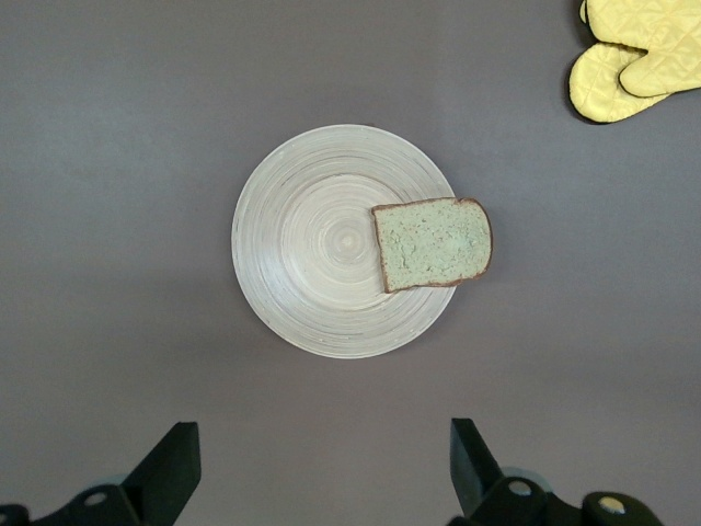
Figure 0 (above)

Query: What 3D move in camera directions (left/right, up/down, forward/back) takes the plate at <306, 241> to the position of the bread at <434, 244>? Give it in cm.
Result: right: 16.5 centimetres, down: 0.7 centimetres, back: 4.4 centimetres
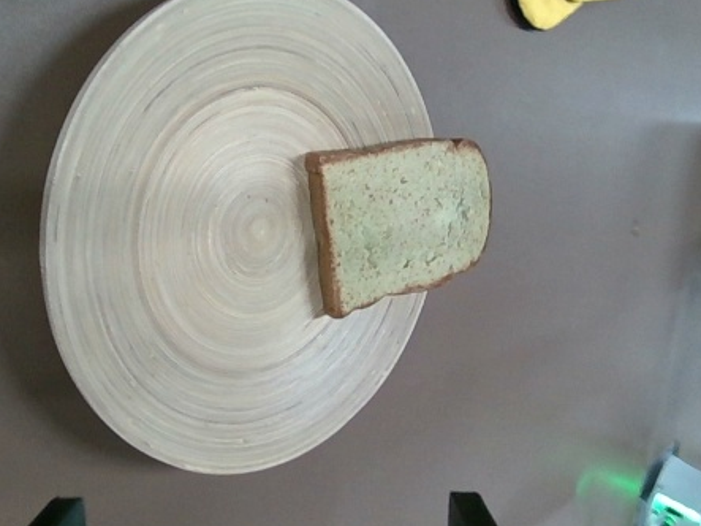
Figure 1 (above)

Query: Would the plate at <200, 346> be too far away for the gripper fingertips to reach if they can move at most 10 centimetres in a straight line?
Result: yes
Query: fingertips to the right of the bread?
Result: no
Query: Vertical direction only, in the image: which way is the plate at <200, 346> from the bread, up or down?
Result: down
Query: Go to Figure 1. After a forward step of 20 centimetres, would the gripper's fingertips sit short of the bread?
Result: yes
